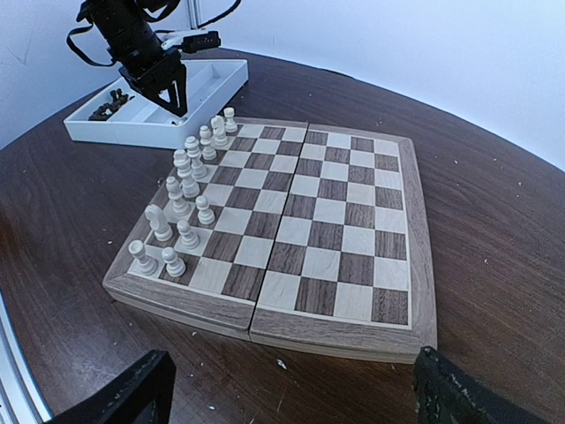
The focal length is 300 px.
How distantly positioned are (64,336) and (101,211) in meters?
0.163

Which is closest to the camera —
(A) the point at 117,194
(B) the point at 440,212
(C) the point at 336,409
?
(C) the point at 336,409

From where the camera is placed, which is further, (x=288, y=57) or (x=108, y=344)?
(x=288, y=57)

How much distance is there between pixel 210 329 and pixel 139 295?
6.7 centimetres

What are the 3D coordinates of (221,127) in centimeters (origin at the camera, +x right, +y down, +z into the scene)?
(-8.1, -10.1, 35.5)

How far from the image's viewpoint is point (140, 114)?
1.586 feet

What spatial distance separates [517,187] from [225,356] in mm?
439

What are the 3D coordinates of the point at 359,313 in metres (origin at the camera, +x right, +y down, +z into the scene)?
(0.055, 0.079, 0.214)

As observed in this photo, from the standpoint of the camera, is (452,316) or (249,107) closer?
(452,316)

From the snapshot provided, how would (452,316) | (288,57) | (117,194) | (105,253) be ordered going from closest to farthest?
(452,316) < (105,253) < (117,194) < (288,57)

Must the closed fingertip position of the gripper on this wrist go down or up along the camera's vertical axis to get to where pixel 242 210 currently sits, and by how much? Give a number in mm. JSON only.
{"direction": "up", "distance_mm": 54}

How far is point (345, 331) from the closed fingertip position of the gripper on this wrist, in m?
0.125

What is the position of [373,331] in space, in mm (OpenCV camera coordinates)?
(65, 90, 204)

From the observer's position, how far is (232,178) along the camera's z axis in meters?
0.321

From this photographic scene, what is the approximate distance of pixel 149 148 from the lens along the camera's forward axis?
16.18 inches

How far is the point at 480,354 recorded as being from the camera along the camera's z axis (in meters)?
0.203

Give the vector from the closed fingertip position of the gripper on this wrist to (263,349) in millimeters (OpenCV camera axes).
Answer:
(-20, 56, 127)

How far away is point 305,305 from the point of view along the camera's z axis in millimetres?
220

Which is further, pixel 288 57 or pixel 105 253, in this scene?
pixel 288 57

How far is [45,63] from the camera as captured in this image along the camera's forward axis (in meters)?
0.489

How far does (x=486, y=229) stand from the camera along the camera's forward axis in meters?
0.299

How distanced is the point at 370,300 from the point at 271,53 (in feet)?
2.260

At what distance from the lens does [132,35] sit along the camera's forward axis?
0.934 ft

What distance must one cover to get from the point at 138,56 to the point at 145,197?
0.583 ft

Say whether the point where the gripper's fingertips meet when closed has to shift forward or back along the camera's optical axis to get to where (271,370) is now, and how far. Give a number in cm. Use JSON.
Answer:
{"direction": "forward", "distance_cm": 11.5}

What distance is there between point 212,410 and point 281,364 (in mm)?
65

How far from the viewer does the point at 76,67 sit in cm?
56.0
